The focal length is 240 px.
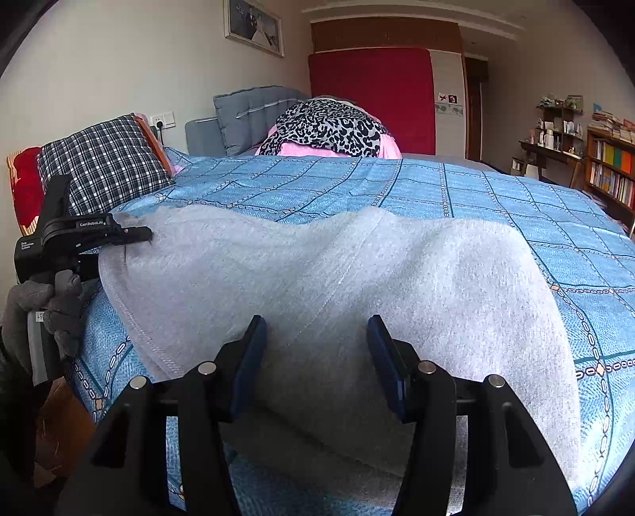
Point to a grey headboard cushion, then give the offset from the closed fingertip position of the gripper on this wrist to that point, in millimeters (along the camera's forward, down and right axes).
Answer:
(246, 115), offset (1237, -986, -448)

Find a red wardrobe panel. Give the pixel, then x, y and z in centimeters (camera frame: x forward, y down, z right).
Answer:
(369, 99), at (290.7, -229.8, 78.9)

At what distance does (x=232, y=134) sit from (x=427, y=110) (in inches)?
111.06

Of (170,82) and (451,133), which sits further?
(451,133)

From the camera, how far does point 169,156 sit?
34.60 inches

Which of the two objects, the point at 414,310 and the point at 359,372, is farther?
the point at 414,310

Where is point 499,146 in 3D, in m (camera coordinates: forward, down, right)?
(3.139, -2.064, 3.370)

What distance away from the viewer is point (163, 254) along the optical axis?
235 mm

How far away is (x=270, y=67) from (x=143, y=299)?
272.5 centimetres

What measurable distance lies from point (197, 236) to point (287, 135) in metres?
1.035

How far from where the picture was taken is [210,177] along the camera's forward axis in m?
0.726

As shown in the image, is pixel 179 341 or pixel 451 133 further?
pixel 451 133

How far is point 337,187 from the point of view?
1.725 feet

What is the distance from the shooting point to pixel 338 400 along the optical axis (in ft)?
0.331

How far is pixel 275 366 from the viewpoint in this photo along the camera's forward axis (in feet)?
0.394

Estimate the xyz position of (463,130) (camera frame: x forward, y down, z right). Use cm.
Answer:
(290.1, -202.0, 231.6)

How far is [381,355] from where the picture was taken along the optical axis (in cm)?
9.1

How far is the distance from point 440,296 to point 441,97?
4.072 metres

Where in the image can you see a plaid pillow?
(103, 163)

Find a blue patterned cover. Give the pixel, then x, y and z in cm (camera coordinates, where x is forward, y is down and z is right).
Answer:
[457, 187], at (50.6, -17.8, 34.7)

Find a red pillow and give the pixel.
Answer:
(26, 183)

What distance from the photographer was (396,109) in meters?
2.839
